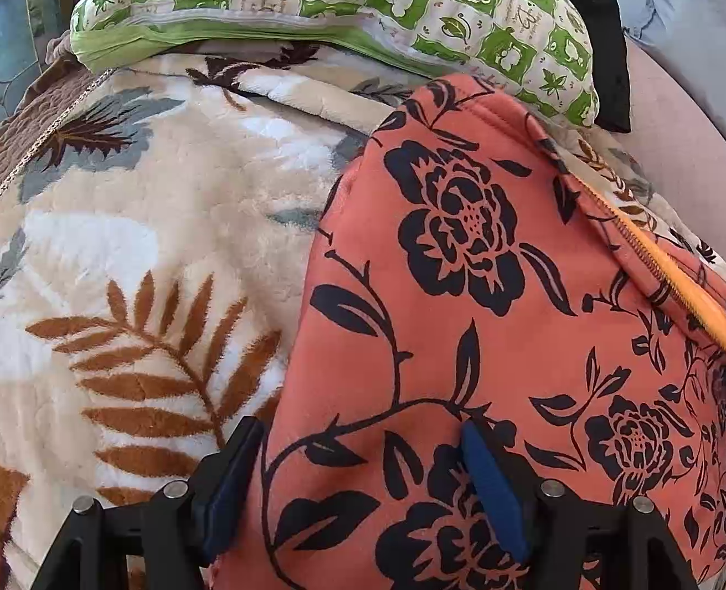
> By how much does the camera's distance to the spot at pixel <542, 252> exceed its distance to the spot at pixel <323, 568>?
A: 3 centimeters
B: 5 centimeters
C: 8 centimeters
C: 8 centimeters
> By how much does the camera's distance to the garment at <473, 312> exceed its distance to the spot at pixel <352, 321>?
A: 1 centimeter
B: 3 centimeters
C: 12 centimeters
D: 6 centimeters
B: 3 centimeters
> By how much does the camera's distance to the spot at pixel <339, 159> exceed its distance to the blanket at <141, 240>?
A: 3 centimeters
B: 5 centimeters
B: 5 centimeters
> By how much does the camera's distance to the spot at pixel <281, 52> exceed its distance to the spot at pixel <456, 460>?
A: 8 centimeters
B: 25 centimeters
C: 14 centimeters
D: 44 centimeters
C: 14 centimeters
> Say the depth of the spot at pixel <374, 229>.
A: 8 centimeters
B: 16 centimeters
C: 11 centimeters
C: 11 centimeters
